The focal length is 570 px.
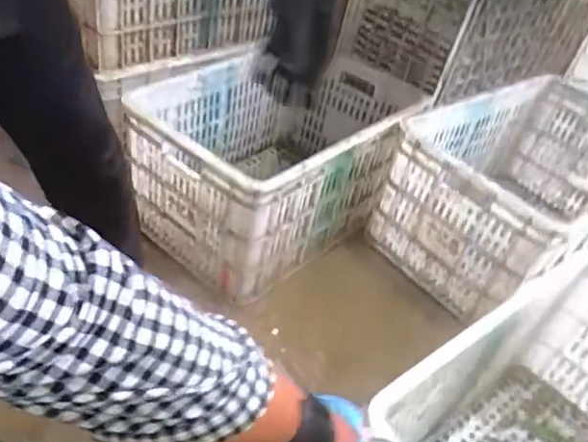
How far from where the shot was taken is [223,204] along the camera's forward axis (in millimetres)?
898

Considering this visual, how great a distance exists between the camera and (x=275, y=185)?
0.844 meters

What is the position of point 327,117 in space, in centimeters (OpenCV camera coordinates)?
(6.6, -22.2, 126.4)

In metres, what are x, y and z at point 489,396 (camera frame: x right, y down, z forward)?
(0.303, 0.278, 0.923)

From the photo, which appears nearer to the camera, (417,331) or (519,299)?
(519,299)

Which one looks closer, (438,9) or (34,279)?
(34,279)

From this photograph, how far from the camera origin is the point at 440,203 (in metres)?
1.013

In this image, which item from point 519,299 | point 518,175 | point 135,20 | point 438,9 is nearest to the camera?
point 519,299

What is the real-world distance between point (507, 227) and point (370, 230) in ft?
1.058

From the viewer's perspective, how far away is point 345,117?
125.0cm

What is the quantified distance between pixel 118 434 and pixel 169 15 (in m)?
0.860

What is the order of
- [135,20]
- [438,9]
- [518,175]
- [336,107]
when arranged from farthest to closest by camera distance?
[518,175] → [336,107] → [438,9] → [135,20]

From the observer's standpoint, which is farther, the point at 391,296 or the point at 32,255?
the point at 391,296

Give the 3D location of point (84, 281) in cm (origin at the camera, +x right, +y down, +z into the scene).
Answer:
(-9.3, 2.7, 24.0)

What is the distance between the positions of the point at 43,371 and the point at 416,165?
88.3 centimetres

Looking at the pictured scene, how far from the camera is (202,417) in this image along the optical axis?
0.294m

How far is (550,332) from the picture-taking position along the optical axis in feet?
3.033

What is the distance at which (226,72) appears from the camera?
1.062 meters

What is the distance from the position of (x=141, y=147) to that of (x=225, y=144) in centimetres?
28.8

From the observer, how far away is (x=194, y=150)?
0.867 m

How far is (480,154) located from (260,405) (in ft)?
3.510

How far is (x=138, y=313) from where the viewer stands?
26.0cm

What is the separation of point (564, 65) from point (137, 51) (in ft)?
3.228
